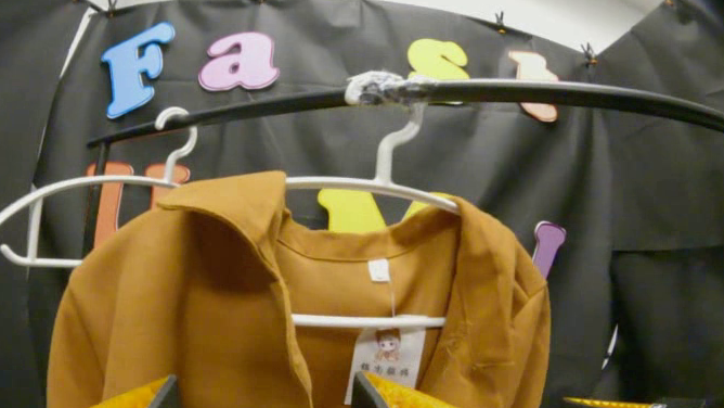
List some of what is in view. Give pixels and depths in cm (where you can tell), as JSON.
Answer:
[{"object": "black rail", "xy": [554, 94]}, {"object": "white hanger", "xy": [386, 157]}, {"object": "brown collared shirt", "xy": [229, 343], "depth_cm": 16.7}]

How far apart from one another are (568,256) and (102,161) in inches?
38.46

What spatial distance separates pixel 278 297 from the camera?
6.68 inches

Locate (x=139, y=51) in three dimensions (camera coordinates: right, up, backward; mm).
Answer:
(-616, 542, -783)

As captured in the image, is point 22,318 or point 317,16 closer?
point 22,318

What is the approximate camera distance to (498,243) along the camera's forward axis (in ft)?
0.71

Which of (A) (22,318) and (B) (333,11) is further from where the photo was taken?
(B) (333,11)

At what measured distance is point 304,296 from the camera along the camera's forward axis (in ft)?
0.68

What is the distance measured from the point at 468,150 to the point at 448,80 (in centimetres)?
63.5

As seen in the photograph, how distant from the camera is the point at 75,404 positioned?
0.405ft

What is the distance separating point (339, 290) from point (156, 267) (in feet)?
0.38

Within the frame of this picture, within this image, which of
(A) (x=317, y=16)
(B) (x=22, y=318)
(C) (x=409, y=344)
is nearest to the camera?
(C) (x=409, y=344)

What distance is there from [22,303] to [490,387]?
3.410ft

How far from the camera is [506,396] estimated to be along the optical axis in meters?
0.19

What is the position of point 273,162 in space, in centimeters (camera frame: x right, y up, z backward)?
(-20.0, 11.1, -77.6)

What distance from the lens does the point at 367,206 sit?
0.75 meters

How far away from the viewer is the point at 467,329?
20.2cm

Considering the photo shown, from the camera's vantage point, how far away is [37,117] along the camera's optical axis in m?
0.63
